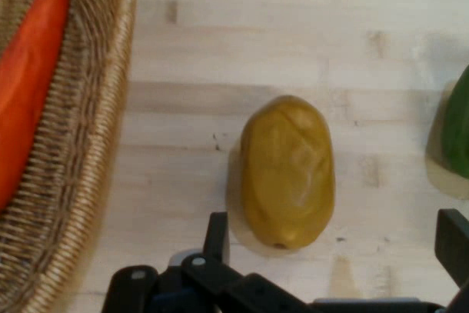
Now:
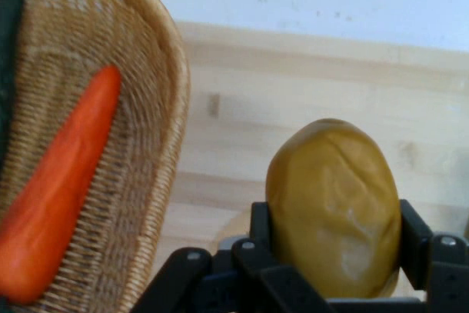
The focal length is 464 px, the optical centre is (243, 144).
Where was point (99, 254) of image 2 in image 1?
[61, 167]
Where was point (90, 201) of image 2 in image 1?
[48, 117]
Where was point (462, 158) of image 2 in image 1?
[432, 43]
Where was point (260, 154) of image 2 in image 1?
[222, 58]
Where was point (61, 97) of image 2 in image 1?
[10, 16]
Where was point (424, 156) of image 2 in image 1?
[392, 44]
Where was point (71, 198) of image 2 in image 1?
[25, 110]
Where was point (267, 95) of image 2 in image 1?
out of view
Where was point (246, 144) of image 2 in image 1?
[207, 48]
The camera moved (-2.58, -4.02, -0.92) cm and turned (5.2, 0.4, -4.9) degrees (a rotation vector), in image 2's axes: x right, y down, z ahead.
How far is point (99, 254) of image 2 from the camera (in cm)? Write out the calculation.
Same point in image 1: (61, 167)
Lens distortion: small
With the camera's turn undone = (61, 167) rotated by (-5.2, -0.4, 4.9) degrees = (53, 194)
Disparity in y = 194 - 254 = -60 px
Pixels from centre = 194 - 144 = 50 px
Depth = (focal length * move down - pixels from centre * move ahead) / disparity = (464 * (-4.02) - 50 * (-0.92)) / (-60) = (-1865.28 - (-46)) / (-60) = -1819.28 / (-60) = 30.3 cm
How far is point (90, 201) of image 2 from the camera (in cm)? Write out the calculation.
Same point in image 1: (48, 117)
Lens distortion: small
With the camera's turn undone = (48, 117) rotated by (-5.2, -0.4, 4.9) degrees = (46, 142)
Disparity in y = 142 - 201 = -59 px
Pixels from centre = 142 - 144 = -2 px
Depth = (focal length * move down - pixels from centre * move ahead) / disparity = (464 * (-4.02) - (-2) * (-0.92)) / (-59) = (-1865.28 - 1.84) / (-59) = -1867.12 / (-59) = 31.6 cm
